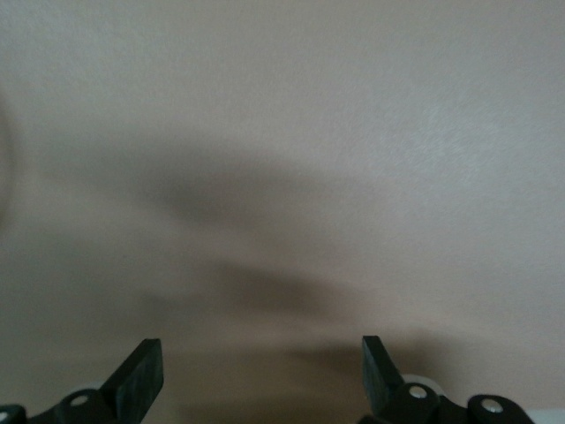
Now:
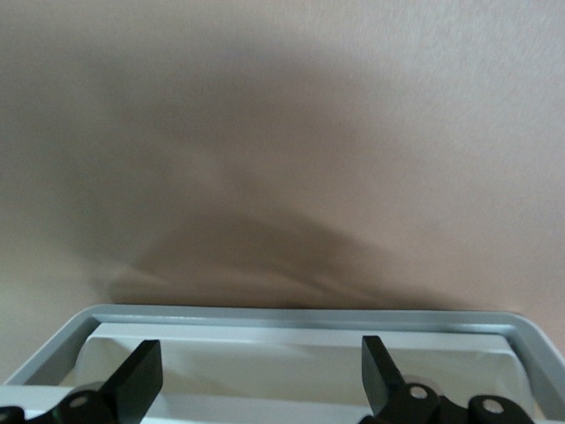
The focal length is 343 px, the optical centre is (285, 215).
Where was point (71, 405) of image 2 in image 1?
on the gripper
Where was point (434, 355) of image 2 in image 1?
out of view
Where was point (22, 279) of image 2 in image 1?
out of view
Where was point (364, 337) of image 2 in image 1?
on the gripper
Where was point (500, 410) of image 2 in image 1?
on the gripper
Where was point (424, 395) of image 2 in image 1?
on the gripper
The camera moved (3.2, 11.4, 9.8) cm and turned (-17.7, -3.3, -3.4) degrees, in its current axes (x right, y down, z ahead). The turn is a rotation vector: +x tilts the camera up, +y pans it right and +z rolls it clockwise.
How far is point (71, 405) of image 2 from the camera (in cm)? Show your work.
Same point in image 1: it moves with the camera, so can't triangulate
Estimated depth ≈ 10.2 cm
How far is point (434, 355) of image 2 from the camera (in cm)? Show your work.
Same point in image 1: out of view, so can't triangulate
Estimated depth ≈ 17.4 cm
